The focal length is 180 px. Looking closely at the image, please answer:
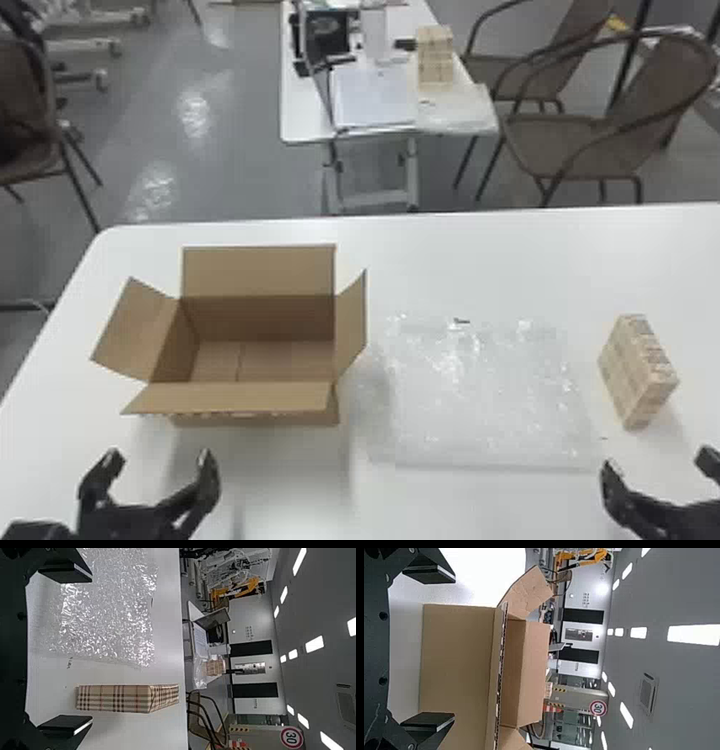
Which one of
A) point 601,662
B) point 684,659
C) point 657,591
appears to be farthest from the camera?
point 601,662

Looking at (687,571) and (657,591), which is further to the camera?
(657,591)

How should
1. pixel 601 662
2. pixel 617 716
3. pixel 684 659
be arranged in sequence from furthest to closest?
pixel 601 662 > pixel 617 716 > pixel 684 659

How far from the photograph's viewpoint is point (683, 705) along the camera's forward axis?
2760 millimetres

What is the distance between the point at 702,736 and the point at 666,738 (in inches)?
35.42

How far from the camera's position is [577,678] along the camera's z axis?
35.732 ft

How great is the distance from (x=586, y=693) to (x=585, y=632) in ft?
12.854

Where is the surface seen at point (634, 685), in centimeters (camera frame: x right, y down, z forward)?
(257.6, 104.6, 507.9)

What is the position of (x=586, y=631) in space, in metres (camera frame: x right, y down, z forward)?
(2.626, -0.977, 10.690)

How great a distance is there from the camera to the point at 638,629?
525.4cm

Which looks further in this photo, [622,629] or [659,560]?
[622,629]

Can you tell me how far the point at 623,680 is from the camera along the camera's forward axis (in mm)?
6196

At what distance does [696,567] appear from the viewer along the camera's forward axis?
284.9cm

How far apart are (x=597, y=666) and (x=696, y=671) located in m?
8.185

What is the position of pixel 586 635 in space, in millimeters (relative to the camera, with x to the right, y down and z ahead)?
(2580, -780, 10705)

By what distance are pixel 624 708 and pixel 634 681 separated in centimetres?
111.7

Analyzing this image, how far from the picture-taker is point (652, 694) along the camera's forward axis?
12.478 ft

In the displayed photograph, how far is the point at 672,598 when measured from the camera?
11.465ft

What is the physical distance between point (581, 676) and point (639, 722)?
6.443 m

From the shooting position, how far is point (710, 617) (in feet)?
7.918

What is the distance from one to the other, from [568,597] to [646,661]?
24.036 feet

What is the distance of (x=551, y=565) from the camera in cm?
501.4

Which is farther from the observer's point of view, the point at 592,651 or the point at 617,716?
the point at 592,651
